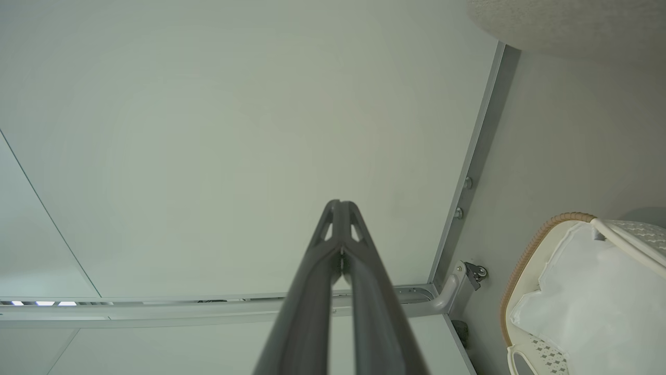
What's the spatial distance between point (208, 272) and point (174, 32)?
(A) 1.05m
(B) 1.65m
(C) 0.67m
(C) 0.67m
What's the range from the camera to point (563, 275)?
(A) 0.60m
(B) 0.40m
(B) 0.40m
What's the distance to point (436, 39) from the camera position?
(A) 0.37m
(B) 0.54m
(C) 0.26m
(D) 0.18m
(B) 0.54m
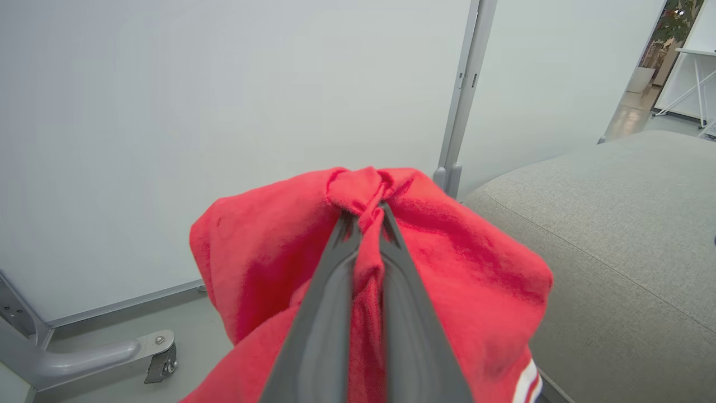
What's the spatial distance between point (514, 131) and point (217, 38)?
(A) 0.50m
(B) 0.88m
(B) 0.88m
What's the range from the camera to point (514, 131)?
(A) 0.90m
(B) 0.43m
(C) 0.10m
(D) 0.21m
(A) 0.90m
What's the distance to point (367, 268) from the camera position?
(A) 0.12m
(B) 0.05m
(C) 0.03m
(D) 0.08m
(D) 0.08m
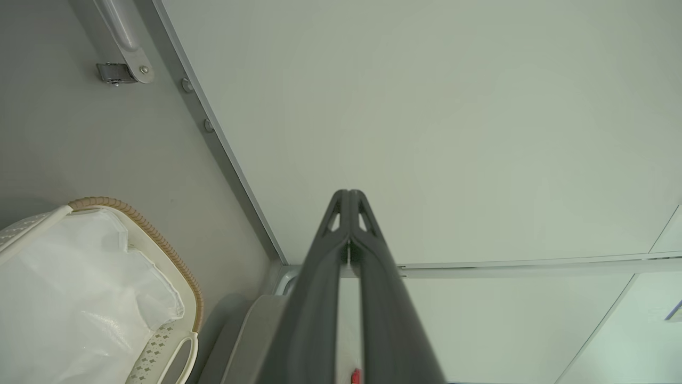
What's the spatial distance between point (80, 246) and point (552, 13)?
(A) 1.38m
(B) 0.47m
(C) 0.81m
(C) 0.81m
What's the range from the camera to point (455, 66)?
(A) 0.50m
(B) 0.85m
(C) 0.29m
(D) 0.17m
(A) 0.50m
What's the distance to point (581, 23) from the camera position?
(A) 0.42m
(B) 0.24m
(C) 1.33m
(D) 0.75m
(A) 0.42m
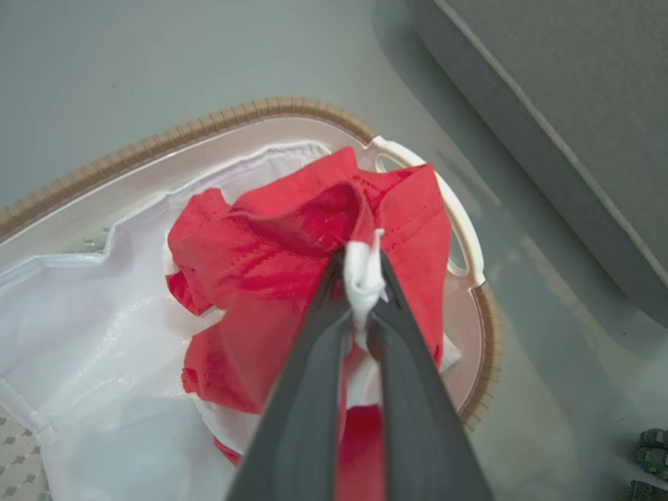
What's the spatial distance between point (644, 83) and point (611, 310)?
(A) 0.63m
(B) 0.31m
(B) 0.31m
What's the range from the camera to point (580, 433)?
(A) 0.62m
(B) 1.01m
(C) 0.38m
(C) 0.38m
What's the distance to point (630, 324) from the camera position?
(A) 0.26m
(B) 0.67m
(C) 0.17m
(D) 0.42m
(D) 0.42m
